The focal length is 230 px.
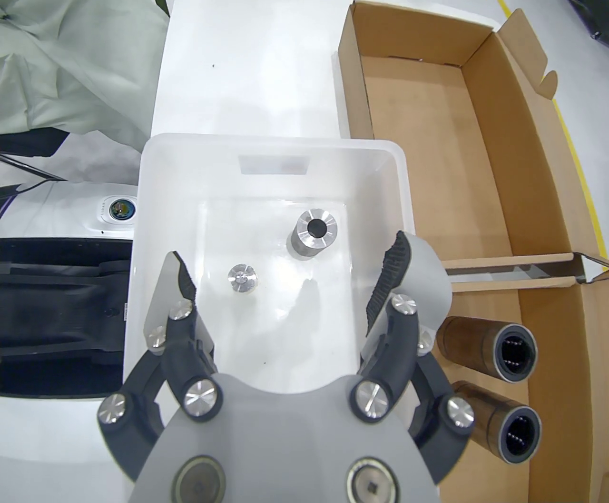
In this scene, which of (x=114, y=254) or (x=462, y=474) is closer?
(x=462, y=474)

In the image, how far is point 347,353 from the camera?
0.237m

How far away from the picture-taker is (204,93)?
0.282m

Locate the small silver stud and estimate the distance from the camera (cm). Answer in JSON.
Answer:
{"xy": [242, 277], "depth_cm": 19.0}

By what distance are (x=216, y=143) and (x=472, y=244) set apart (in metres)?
0.309

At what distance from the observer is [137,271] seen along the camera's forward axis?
0.147 metres

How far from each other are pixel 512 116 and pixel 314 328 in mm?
365

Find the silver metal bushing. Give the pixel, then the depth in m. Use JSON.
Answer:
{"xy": [313, 232], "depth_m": 0.211}

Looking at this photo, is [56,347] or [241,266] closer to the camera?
[241,266]

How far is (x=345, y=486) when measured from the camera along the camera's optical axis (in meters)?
0.044

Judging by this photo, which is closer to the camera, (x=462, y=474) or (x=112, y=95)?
(x=462, y=474)

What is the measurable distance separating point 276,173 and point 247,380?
0.203 meters

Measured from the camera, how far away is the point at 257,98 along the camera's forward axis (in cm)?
28.8

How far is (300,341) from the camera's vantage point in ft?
0.773

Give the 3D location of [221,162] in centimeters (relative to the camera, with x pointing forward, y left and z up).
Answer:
(19.3, 6.3, 6.8)

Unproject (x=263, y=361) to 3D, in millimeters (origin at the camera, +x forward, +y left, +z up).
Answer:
(228, 33, -119)

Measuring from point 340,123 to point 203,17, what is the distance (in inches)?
9.97

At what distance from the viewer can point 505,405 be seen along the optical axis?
0.606 ft

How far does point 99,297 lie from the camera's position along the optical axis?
0.507 meters
